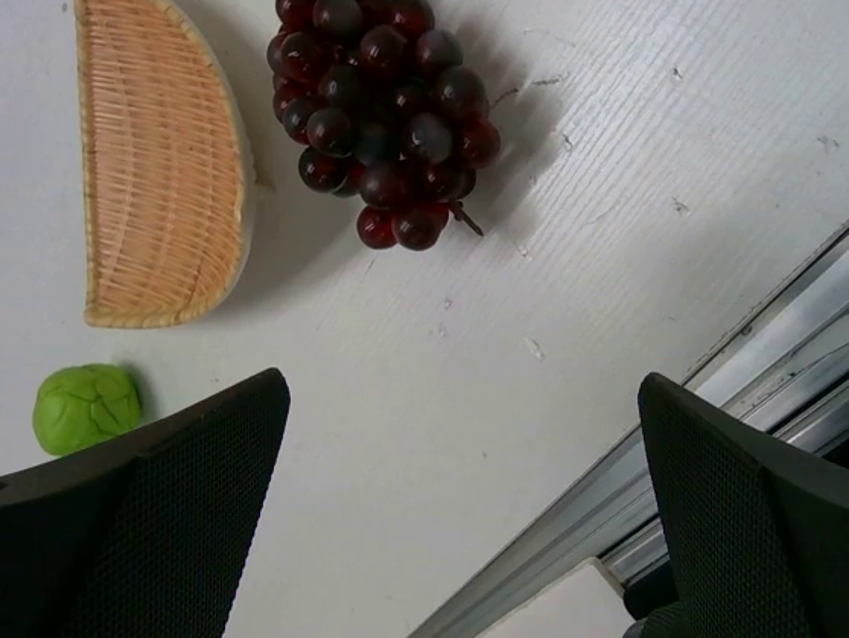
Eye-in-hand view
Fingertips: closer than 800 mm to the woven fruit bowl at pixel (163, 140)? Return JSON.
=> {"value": true}
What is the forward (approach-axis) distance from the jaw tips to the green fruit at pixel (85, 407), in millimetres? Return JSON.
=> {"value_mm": 138}
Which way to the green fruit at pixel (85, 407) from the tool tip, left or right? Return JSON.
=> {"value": "left"}
